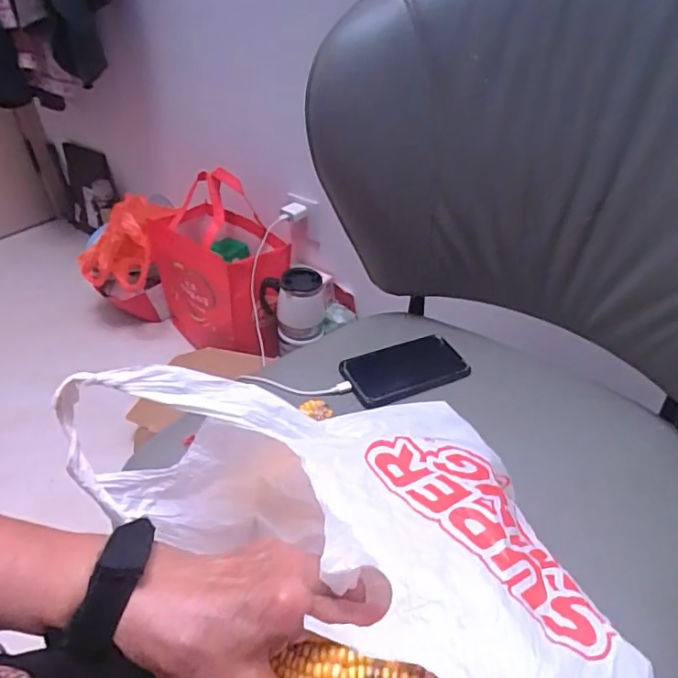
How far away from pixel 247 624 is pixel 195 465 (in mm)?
135

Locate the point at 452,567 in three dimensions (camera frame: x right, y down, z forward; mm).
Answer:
(54, 108, 247)

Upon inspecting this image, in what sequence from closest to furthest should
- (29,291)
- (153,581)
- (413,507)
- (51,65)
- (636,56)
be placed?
(153,581)
(413,507)
(636,56)
(51,65)
(29,291)

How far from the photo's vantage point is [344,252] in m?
1.10

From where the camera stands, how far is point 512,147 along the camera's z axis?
1.783 ft

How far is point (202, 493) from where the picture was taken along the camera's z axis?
367 mm

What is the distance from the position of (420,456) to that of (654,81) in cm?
39.8

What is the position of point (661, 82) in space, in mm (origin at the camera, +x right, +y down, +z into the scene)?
(280, -224, 455)

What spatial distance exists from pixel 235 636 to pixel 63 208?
1.90 meters

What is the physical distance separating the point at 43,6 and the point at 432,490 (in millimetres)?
1193

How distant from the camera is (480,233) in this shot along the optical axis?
23.79 inches

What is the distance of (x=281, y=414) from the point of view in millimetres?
311

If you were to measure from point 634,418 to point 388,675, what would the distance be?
443 mm

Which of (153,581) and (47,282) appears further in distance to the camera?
(47,282)

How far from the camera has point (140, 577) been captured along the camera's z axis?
0.25 meters

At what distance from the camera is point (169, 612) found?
245mm

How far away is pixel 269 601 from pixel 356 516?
2.28 inches

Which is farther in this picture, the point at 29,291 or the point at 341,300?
the point at 29,291

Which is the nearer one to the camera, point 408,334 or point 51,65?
point 408,334

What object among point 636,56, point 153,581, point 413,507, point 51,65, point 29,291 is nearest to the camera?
point 153,581

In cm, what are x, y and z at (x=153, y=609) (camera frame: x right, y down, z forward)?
(-8.6, 12.6, 24.4)

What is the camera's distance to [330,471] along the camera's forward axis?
289mm

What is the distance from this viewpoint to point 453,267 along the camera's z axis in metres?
0.63
